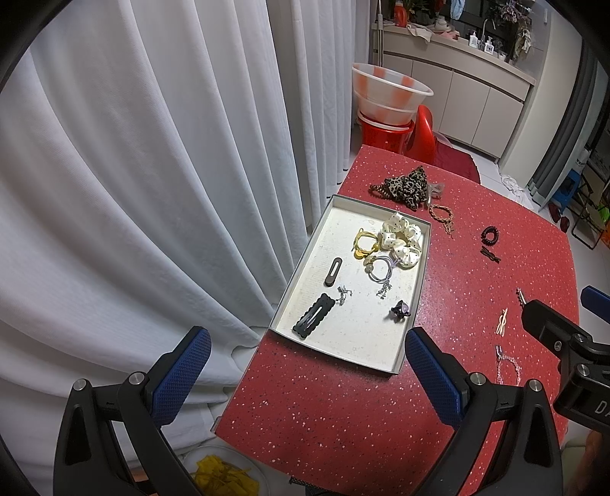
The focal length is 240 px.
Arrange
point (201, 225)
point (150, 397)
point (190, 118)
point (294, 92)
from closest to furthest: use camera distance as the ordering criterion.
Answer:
1. point (150, 397)
2. point (190, 118)
3. point (201, 225)
4. point (294, 92)

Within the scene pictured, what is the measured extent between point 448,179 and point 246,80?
20.72 inches

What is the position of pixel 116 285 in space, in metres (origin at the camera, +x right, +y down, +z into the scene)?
(-0.333, 0.044, 0.312)

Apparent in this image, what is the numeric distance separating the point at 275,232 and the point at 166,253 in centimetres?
32.7

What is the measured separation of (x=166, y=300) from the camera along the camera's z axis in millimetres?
411

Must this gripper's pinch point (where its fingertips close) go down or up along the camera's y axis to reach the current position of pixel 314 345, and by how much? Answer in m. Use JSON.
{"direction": "down", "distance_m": 0.097}

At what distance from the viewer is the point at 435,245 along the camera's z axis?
421 mm

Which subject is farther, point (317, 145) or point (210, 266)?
point (317, 145)

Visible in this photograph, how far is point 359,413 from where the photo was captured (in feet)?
0.966

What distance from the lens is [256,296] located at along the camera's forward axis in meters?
0.656

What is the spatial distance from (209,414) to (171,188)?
0.839 meters

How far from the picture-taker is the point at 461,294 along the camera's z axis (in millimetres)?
367

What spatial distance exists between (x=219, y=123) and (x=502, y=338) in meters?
0.614

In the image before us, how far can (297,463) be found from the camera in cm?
26.0

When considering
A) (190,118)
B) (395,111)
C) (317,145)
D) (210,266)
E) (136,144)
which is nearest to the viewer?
(136,144)

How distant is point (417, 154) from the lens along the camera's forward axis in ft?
2.688

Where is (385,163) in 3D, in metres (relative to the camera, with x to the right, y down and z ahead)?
(0.203, -0.252, 0.552)

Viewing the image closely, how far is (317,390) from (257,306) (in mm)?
430

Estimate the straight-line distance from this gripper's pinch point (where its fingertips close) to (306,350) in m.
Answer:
0.246

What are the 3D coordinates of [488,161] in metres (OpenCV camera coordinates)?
(1.456, -0.796, 1.358)

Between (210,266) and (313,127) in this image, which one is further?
(313,127)

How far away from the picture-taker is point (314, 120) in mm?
653

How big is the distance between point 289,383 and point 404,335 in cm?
19.6

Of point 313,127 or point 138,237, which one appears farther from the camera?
point 313,127

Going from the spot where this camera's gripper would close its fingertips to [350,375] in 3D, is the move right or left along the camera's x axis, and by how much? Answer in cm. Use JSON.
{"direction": "right", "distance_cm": 6.6}

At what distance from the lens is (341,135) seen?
0.972 meters

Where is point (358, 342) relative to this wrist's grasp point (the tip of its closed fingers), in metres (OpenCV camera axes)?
(0.081, 0.092, 0.217)
